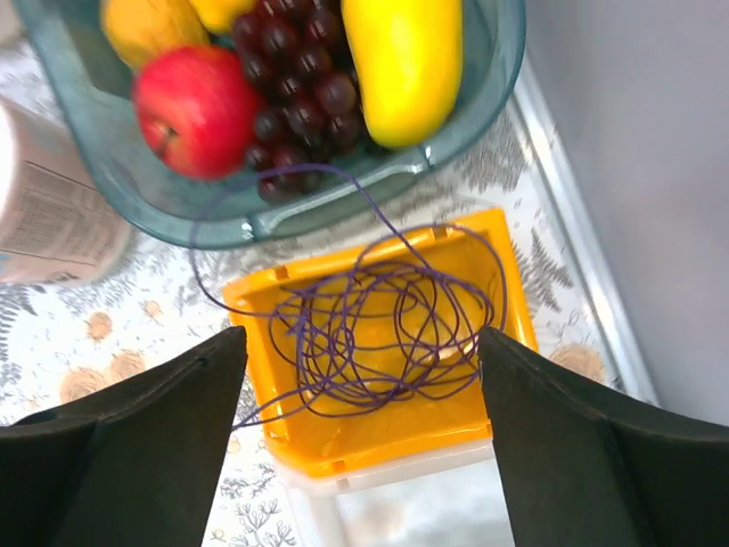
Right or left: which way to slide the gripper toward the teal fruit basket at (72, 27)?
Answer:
Looks like left.
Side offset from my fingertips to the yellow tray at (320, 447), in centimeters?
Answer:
Should be 2.6cm to the left.
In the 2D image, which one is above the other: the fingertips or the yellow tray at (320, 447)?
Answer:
In the 2D image, the fingertips are above the yellow tray at (320, 447).
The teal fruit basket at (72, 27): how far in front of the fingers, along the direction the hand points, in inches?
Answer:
Approx. 7.6in.
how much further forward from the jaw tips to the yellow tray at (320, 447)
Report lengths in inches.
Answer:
0.6in more.
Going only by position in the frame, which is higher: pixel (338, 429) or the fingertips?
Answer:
The fingertips are higher in the frame.
